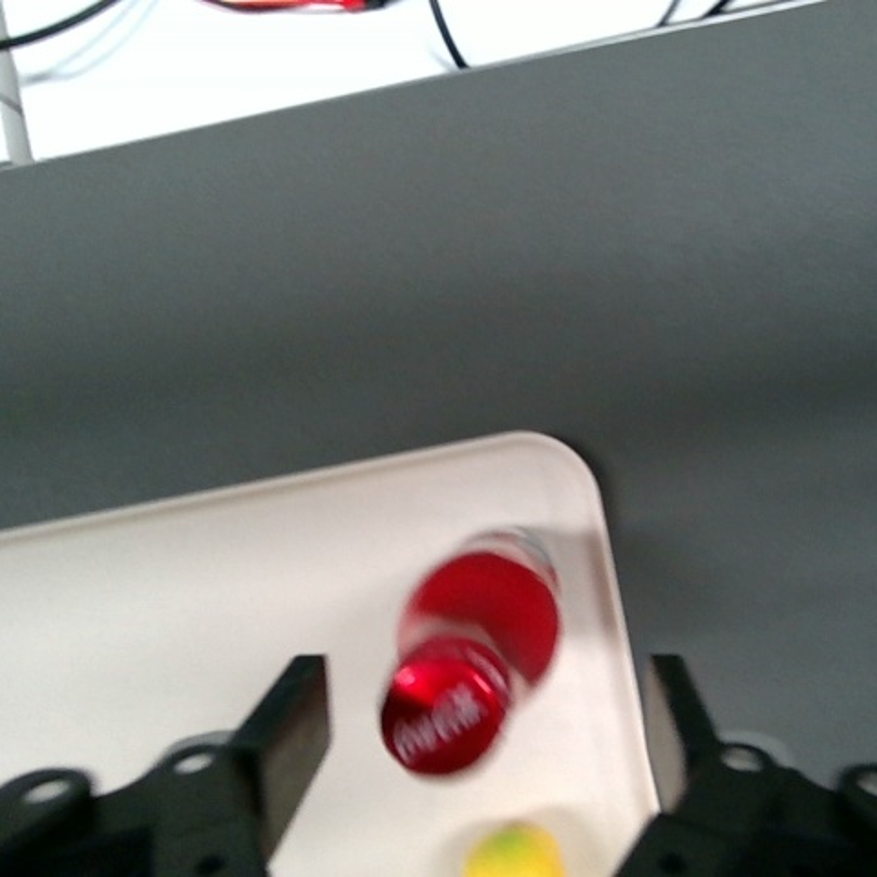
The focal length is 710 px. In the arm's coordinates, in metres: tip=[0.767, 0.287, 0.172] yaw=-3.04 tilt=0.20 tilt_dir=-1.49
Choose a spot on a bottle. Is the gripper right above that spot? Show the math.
Bottle: pixel (481, 731)
Spot straight below the gripper: (489, 641)
Gap right in the image ≈ -0.001 m
Gap up in the image ≈ -0.021 m
Image right, in the arm's axes = (cos(yaw), sin(yaw)) = (cos(-3.04), sin(-3.04)) = (-0.995, -0.101)
Image up, in the arm's axes = (-sin(yaw), cos(yaw)) = (0.101, -0.995)
Move = gap right × image right + gap up × image up = -0.001 × (-0.995, -0.101) + (-0.021) × (0.101, -0.995) = (-0.001, 0.021) m
New position = tip + move = (0.767, 0.287) + (-0.001, 0.021) = (0.766, 0.308) m
Distance to move = √((-0.001)² + 0.021²) = 0.021 m
Lined up (within 0.02 m)? 0.021 ≥ 0.02, so no
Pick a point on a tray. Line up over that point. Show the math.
Tray: pixel (114, 603)
Spot straight below the gripper: (489, 641)
Gap right in the image ≈ -0.180 m
Gap up in the image ≈ -0.009 m, ignoring height (the point only appears above the landing spot because of the viewpoint)
Image right, in the arm's axes = (cos(yaw), sin(yaw)) = (cos(-3.04), sin(-3.04)) = (-0.995, -0.101)
Image up, in the arm's axes = (-sin(yaw), cos(yaw)) = (0.101, -0.995)
Move = gap right × image right + gap up × image up = -0.180 × (-0.995, -0.101) + (-0.009) × (0.101, -0.995) = (0.178, 0.027) m
New position = tip + move = (0.767, 0.287) + (0.178, 0.027) = (0.945, 0.314) m
Distance to move = √(0.178² + 0.027²) = 0.180 m
Lined up to begin with (within 0.02 m)? 0.180 ≥ 0.02, so no
